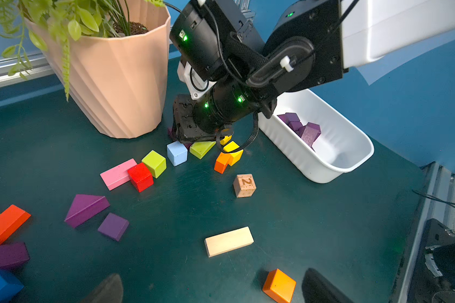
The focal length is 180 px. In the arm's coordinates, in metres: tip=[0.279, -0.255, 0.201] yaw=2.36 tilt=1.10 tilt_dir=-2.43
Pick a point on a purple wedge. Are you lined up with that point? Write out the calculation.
Purple wedge: at (85, 209)
Spot straight below the gripper: (188, 299)
Gap right in the picture ≈ -0.157 m
Gap up in the picture ≈ 0.100 m
Picture right, in the arm's axes = (cos(yaw), sin(yaw)) = (cos(2.36), sin(2.36)) = (-0.710, 0.704)
Picture up, in the arm's axes = (-sin(yaw), cos(yaw)) = (-0.704, -0.710)
Move = gap right × picture right + gap up × picture up = -0.157 × (-0.710, 0.704) + 0.100 × (-0.704, -0.710) = (0.041, -0.182) m
Target = tip + move = (0.279, -0.255) + (0.041, -0.182) = (0.320, -0.437) m
Distance to move = √(0.041² + (-0.182)²) = 0.187 m
Lined up (within 0.02 m)? 0.187 ≥ 0.02, so no
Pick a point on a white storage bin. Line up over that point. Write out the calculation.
White storage bin: at (320, 169)
Spot straight below the gripper: (188, 299)
Gap right in the picture ≈ 0.236 m
Gap up in the picture ≈ 0.196 m
Picture right, in the arm's axes = (cos(yaw), sin(yaw)) = (cos(2.36), sin(2.36)) = (-0.710, 0.704)
Picture up, in the arm's axes = (-sin(yaw), cos(yaw)) = (-0.704, -0.710)
Move = gap right × picture right + gap up × picture up = 0.236 × (-0.710, 0.704) + 0.196 × (-0.704, -0.710) = (-0.306, 0.027) m
Target = tip + move = (0.279, -0.255) + (-0.306, 0.027) = (-0.027, -0.228) m
Distance to move = √((-0.306)² + 0.027²) = 0.307 m
Lined up before moving (within 0.02 m)? 0.307 ≥ 0.02, so no
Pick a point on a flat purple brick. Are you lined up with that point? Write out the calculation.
Flat purple brick: at (114, 226)
Spot straight below the gripper: (188, 299)
Gap right in the picture ≈ -0.114 m
Gap up in the picture ≈ 0.081 m
Picture right, in the arm's axes = (cos(yaw), sin(yaw)) = (cos(2.36), sin(2.36)) = (-0.710, 0.704)
Picture up, in the arm's axes = (-sin(yaw), cos(yaw)) = (-0.704, -0.710)
Move = gap right × picture right + gap up × picture up = -0.114 × (-0.710, 0.704) + 0.081 × (-0.704, -0.710) = (0.024, -0.138) m
Target = tip + move = (0.279, -0.255) + (0.024, -0.138) = (0.303, -0.393) m
Distance to move = √(0.024² + (-0.138)²) = 0.140 m
Lined up (within 0.02 m)? 0.140 ≥ 0.02, so no
